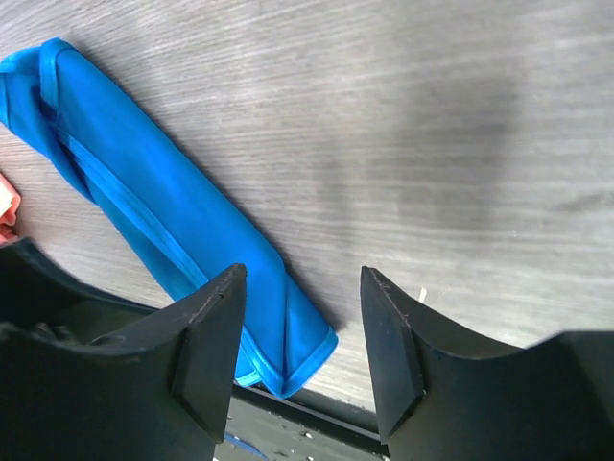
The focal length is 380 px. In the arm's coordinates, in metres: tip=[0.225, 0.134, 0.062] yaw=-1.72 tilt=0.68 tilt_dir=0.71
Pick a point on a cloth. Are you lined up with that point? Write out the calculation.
Cloth: at (60, 105)
Where the gripper would land if it went straight down: (356, 227)
Gap right in the image ≈ -0.195 m
Gap up in the image ≈ 0.048 m
Image right, in the arm's axes = (cos(yaw), sin(yaw)) = (cos(-1.72), sin(-1.72)) = (-0.149, -0.989)
Image up, in the arm's axes = (-sin(yaw), cos(yaw)) = (0.989, -0.149)
Move = gap right × image right + gap up × image up = -0.195 × (-0.149, -0.989) + 0.048 × (0.989, -0.149) = (0.077, 0.186) m
Goal = tip + move = (0.225, 0.134) + (0.077, 0.186) = (0.302, 0.320) m
Length of the move = √(0.077² + 0.186²) = 0.201 m
Lined up (within 0.02 m)? 0.201 ≥ 0.02, so no
